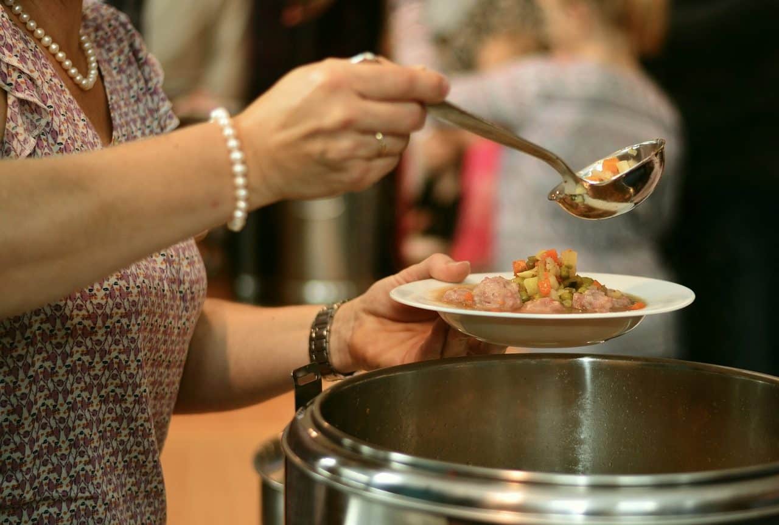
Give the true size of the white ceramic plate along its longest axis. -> 224 millimetres.
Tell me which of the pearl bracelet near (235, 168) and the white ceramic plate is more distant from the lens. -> The white ceramic plate.
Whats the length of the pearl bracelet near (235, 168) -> 77 millimetres.
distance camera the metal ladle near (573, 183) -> 1094 millimetres.
